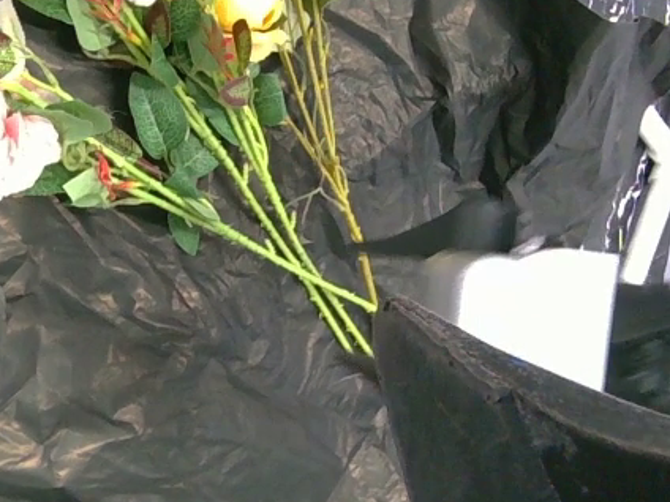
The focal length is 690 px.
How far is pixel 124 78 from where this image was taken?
37.5 cm

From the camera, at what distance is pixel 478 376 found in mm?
103

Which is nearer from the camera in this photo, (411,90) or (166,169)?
(166,169)

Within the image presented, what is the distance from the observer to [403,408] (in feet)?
0.45

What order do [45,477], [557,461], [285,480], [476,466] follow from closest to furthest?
[557,461]
[476,466]
[45,477]
[285,480]

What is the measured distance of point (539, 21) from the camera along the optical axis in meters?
0.48

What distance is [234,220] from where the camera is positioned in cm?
44.8

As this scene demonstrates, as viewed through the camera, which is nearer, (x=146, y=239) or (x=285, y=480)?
(x=146, y=239)

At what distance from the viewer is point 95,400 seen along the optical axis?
1.318 ft

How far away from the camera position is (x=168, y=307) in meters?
0.43

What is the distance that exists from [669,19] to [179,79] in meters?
0.66

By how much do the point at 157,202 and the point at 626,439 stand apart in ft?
1.09

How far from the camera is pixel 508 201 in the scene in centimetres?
59.3

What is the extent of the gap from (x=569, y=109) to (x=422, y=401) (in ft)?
1.41

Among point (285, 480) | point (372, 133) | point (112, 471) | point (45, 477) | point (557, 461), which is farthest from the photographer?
point (285, 480)

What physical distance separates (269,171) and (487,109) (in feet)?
0.59

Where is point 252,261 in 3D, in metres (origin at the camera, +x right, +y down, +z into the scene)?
(-0.057, 0.007, 0.466)

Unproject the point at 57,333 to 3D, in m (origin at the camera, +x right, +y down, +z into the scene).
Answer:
(-0.159, 0.049, 0.375)

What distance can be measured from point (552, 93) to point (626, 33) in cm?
5.7

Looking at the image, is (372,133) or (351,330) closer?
(372,133)

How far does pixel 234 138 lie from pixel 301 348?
7.05 inches

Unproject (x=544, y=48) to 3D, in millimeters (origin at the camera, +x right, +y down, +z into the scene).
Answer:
(139, -139, 495)

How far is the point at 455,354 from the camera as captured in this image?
0.11 meters
